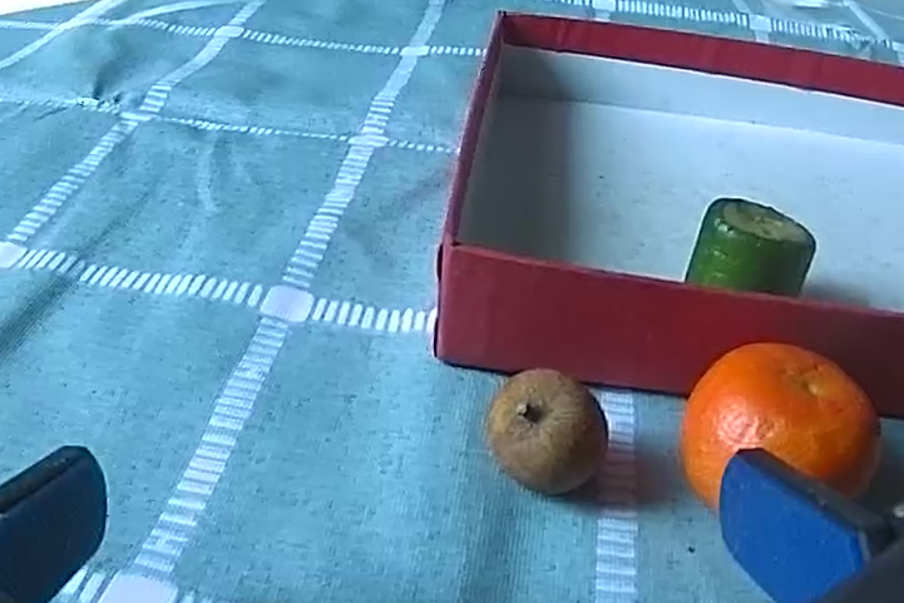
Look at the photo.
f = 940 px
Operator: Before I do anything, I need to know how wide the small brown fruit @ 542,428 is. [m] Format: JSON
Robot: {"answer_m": 0.025}
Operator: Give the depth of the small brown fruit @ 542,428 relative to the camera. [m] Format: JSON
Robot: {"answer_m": 0.179}
